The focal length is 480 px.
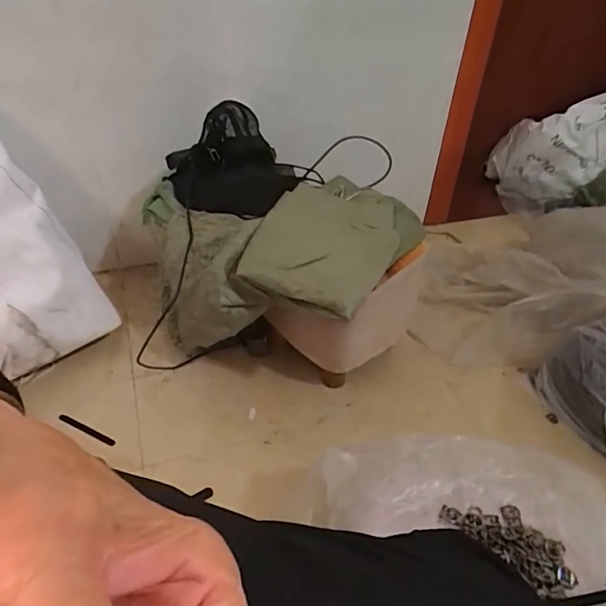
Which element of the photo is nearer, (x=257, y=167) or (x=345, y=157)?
(x=257, y=167)

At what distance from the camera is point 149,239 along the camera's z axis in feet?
3.597

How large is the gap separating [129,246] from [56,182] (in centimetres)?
20.2

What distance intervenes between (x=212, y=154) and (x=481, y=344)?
675 mm

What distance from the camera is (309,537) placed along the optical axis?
0.306m

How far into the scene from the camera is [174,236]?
87.2cm

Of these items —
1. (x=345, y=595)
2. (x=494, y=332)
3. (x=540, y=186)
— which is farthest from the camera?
(x=540, y=186)

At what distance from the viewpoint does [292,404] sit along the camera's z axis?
0.904 metres

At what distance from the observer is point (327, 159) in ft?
3.684

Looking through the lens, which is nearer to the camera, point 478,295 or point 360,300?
point 360,300

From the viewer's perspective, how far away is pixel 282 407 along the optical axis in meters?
0.893

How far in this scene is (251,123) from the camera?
2.827ft

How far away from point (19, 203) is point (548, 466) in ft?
3.023

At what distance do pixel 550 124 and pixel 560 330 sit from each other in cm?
82.8

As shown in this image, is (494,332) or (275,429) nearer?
(275,429)

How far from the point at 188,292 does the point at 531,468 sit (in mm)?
598

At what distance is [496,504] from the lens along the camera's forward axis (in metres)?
0.570

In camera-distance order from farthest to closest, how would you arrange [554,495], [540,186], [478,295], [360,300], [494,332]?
[540,186], [478,295], [494,332], [360,300], [554,495]

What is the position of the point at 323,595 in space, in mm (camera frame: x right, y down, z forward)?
(11, 162, 267)

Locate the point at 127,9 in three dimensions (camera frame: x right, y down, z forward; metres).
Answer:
(-0.297, -0.496, 0.810)

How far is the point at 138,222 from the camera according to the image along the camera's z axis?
3.506 ft

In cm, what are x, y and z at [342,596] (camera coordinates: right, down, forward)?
(2.2, 16.3, 26.6)

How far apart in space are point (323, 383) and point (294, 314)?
18.4cm
